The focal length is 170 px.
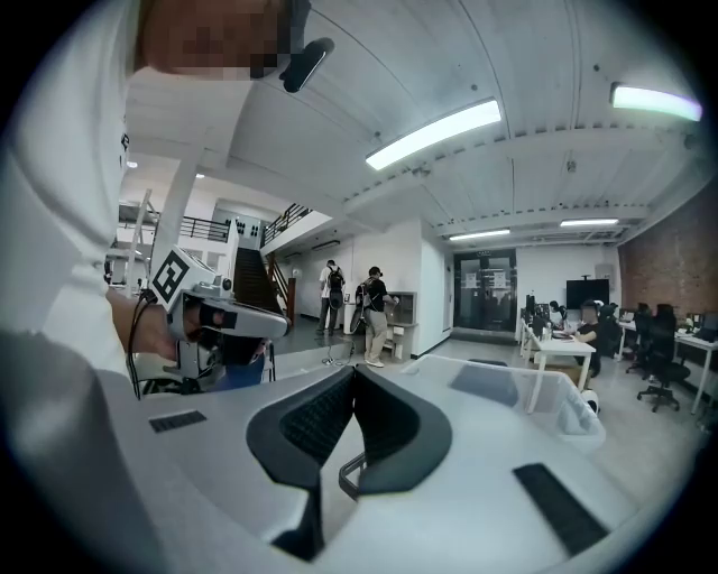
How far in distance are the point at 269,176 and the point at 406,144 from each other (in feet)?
6.306

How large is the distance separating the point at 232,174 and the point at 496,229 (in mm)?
4231

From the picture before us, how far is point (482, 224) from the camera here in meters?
2.987

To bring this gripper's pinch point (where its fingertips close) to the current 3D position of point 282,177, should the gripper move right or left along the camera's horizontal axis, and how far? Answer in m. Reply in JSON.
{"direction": "left", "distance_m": 1.154}

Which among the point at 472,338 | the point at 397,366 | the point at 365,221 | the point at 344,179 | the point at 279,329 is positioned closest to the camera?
the point at 279,329

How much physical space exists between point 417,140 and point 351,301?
3.714 metres

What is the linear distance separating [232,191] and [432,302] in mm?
8174

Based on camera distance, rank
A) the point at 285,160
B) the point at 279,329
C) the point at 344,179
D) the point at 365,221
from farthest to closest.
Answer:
the point at 365,221 → the point at 344,179 → the point at 285,160 → the point at 279,329

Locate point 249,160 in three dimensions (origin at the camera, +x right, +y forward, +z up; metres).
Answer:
(-1.479, 1.727, 1.627)

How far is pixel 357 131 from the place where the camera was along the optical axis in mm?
1429

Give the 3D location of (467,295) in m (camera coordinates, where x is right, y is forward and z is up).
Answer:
(3.274, 4.695, -0.393)

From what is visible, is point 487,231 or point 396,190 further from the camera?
point 487,231

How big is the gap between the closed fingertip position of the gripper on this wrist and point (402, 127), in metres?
2.072

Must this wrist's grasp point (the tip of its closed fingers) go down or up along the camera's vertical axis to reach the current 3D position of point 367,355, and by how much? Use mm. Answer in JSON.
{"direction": "down", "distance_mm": 1274}

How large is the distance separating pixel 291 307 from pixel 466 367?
164.03 inches

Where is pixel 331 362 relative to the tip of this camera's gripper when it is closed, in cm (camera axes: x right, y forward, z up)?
(-49.8, 265.3, -134.0)

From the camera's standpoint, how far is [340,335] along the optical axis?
142.96 inches

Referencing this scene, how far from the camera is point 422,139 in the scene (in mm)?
1080

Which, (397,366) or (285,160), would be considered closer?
(285,160)

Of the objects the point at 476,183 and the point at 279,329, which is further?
the point at 476,183

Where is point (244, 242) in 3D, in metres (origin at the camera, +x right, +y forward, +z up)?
(-6.011, 7.620, 2.063)

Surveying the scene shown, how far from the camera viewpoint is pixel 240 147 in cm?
146.5

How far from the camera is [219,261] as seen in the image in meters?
4.319

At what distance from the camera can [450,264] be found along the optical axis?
4708 millimetres

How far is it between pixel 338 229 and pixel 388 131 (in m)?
2.938

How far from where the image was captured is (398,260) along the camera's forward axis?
349.1 centimetres

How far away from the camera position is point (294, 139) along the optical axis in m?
1.493
